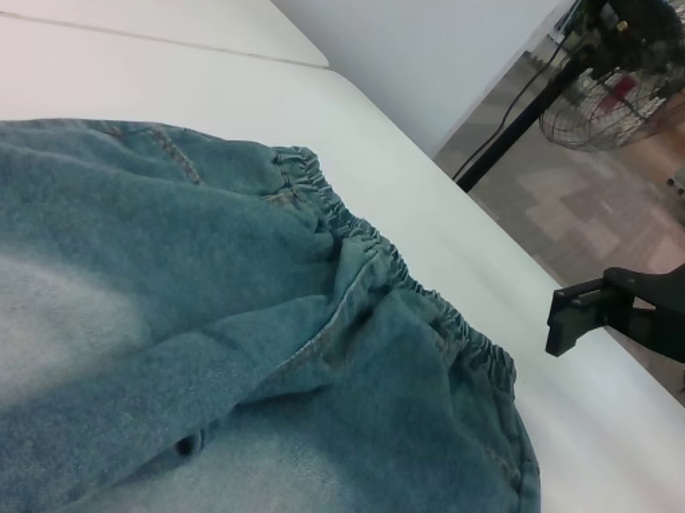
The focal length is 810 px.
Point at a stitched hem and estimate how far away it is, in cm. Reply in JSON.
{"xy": [297, 164], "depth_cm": 53.9}
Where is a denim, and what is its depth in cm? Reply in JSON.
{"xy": [217, 378], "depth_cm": 30.9}
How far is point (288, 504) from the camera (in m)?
0.333
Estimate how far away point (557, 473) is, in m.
0.519
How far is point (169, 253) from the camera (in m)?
0.399
